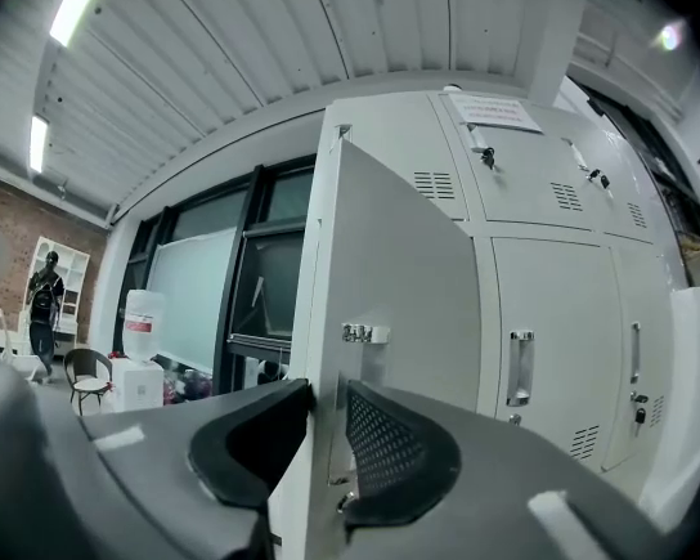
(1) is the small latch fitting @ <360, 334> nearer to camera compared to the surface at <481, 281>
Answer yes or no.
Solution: Yes
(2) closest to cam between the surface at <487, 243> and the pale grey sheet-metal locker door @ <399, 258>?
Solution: pale grey sheet-metal locker door @ <399, 258>
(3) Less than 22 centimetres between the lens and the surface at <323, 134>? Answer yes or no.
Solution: No
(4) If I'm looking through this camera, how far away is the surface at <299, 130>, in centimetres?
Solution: 126.8
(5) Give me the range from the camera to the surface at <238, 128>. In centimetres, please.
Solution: 131.7
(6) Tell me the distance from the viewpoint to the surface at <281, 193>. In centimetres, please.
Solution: 163.9
